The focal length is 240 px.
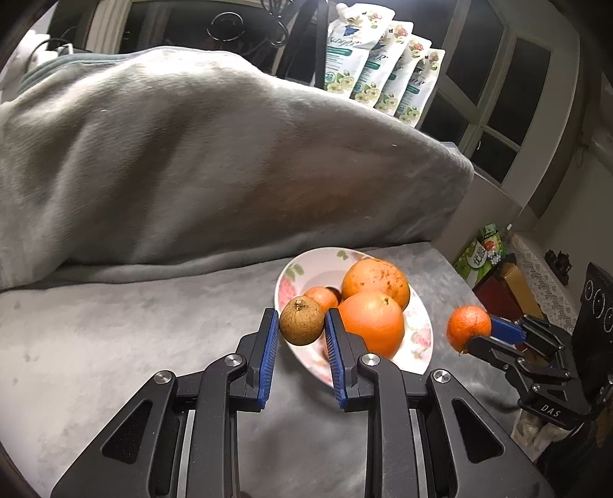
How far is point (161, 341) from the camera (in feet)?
0.546

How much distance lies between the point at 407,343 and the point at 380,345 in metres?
0.093

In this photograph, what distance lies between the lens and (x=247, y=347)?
0.291ft

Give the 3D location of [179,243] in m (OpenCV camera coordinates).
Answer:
(-0.122, -0.011, 0.211)

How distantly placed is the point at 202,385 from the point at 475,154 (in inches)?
85.94

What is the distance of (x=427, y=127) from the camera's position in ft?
3.953

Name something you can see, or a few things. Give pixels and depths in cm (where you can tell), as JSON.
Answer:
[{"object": "smaller orange fruit", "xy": [322, 299]}, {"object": "floral plate", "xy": [295, 268], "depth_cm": 24.3}, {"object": "small round brown fruit", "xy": [302, 322], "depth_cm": 12.5}]

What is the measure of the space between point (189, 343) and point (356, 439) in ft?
0.543

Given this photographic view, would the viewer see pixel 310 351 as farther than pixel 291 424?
Yes

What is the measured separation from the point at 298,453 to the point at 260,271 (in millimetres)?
191

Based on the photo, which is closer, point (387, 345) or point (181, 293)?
point (387, 345)

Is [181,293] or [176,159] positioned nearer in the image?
[176,159]

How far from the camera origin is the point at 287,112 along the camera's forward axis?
0.535 feet

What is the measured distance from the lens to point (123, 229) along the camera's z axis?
174 mm

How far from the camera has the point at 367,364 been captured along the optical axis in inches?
2.97

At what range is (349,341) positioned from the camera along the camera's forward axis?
9.3 cm

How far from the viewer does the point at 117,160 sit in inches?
4.82

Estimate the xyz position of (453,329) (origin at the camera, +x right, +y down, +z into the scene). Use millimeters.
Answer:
(120, 59, 152)
